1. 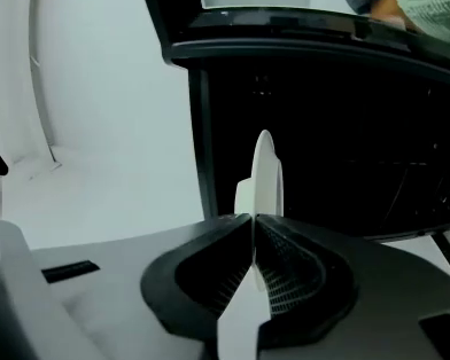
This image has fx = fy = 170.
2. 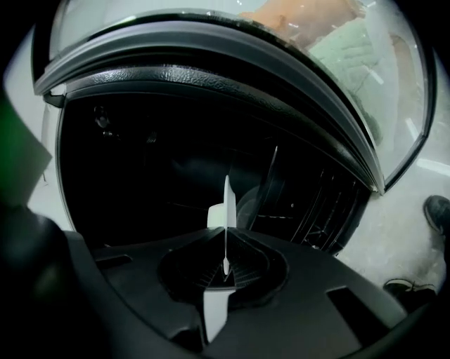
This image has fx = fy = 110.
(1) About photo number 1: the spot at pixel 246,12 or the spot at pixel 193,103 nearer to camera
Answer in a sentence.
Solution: Looking at the spot at pixel 246,12 and the spot at pixel 193,103, the camera sits closer to the spot at pixel 246,12.
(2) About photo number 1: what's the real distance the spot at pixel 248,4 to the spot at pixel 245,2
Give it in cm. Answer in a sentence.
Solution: Going straight from the spot at pixel 248,4 to the spot at pixel 245,2 covers 0.3 centimeters.
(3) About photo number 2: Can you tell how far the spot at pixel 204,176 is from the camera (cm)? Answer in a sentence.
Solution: The depth at the spot at pixel 204,176 is 34.9 centimeters.
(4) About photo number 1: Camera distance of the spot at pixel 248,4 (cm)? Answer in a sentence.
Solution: The camera is separated from the spot at pixel 248,4 by 10.2 centimeters.
